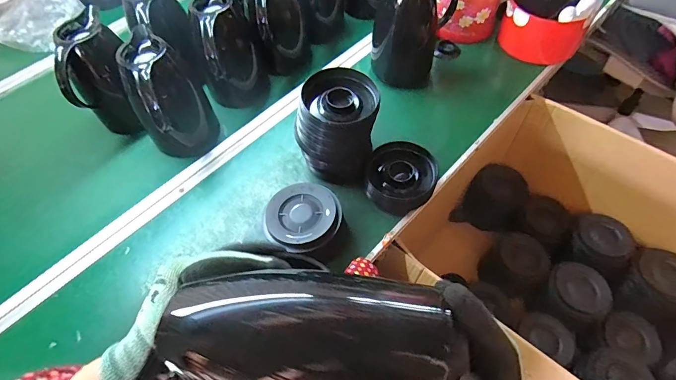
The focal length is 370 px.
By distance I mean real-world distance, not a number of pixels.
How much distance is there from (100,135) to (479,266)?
941mm

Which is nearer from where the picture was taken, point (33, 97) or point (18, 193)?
point (18, 193)

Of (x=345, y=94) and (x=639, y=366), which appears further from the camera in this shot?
(x=639, y=366)

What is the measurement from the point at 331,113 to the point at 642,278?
30.28 inches

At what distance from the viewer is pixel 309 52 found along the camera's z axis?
2.888 feet

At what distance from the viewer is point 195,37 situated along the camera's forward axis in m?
0.69

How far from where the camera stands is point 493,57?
947 millimetres

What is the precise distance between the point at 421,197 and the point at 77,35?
25.76 inches

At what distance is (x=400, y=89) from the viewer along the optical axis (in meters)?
0.80

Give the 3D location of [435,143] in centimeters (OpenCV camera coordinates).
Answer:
(18.4, -8.8, 71.1)

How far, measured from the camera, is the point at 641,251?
82.4 cm

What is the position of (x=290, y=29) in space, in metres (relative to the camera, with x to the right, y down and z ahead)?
(-0.103, -0.346, 0.807)

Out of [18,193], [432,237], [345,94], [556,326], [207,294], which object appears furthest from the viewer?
[432,237]

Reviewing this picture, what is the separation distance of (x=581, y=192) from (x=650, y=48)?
2.013ft

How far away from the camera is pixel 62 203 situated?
0.70 m

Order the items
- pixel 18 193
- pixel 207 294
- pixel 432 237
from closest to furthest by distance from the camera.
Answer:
pixel 207 294 < pixel 18 193 < pixel 432 237

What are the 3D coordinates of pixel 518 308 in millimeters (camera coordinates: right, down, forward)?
(402, 265, 834)

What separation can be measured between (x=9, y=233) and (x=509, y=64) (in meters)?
1.12

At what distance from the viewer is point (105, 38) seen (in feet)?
2.25

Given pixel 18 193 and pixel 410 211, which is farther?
pixel 18 193

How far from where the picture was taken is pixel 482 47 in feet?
3.13

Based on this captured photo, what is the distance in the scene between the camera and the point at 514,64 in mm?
932

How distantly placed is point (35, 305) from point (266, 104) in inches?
20.69
